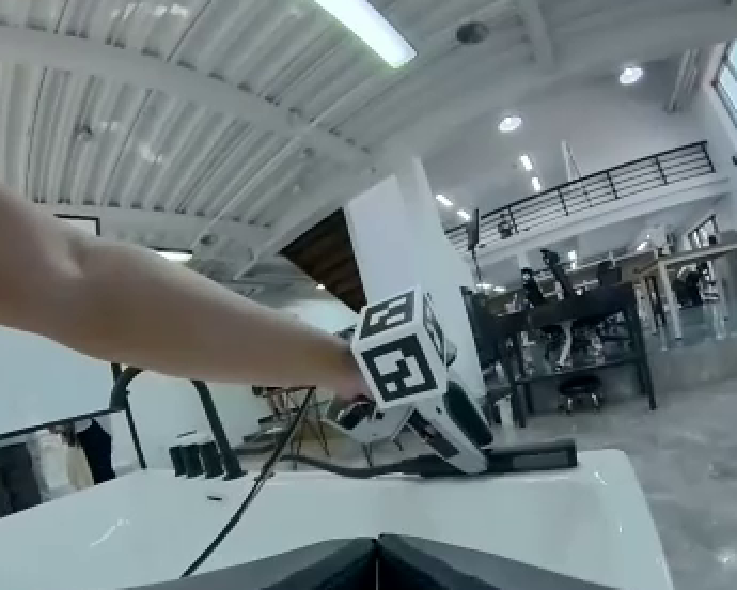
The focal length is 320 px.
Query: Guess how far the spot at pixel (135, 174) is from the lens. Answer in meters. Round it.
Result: roughly 2.68 meters
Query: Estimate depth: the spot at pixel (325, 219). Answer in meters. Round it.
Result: roughly 4.51 meters
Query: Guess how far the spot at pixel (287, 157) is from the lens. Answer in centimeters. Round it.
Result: roughly 328 centimeters
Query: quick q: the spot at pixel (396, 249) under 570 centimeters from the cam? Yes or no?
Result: yes
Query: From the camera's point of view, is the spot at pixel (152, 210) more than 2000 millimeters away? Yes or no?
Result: yes
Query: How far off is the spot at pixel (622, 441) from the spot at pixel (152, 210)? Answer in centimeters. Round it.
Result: roughly 450 centimeters
